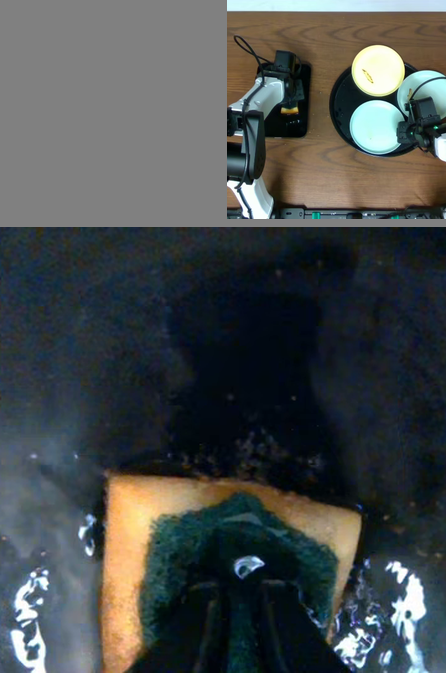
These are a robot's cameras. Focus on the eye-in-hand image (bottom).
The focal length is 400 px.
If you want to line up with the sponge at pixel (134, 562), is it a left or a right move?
Left
